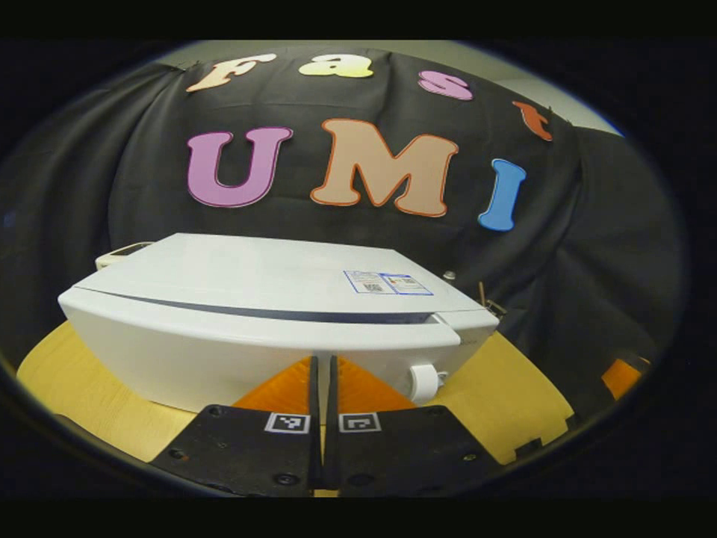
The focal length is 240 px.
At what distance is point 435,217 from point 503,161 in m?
0.30

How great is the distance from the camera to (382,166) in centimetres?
53.2

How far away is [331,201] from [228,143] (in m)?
0.33

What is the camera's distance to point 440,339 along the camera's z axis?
15.9 centimetres

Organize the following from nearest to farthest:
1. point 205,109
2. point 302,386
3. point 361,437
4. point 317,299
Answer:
point 361,437, point 302,386, point 317,299, point 205,109

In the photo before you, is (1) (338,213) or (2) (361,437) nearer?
(2) (361,437)

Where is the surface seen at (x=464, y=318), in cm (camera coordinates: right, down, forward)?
(9.8, 5.0, 19.8)

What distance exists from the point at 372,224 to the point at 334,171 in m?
0.18

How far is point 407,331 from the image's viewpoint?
0.16 metres

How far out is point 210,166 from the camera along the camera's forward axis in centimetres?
48.3

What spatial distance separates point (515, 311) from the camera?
78.5cm

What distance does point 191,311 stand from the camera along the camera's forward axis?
126 mm

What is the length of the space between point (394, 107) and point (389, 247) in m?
0.45

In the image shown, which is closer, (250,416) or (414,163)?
(250,416)

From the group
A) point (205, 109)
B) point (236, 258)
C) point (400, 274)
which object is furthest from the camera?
point (205, 109)

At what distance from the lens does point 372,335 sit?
0.15 meters

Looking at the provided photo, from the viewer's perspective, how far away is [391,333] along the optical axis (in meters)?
0.16

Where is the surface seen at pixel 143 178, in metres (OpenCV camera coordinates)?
(-0.631, -0.320, 0.443)

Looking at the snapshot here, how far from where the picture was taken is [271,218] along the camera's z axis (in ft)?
1.82

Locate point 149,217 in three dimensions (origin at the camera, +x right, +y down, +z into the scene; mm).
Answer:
(-616, -184, 490)

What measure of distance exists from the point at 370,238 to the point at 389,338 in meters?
0.48

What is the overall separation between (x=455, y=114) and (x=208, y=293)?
0.74 m
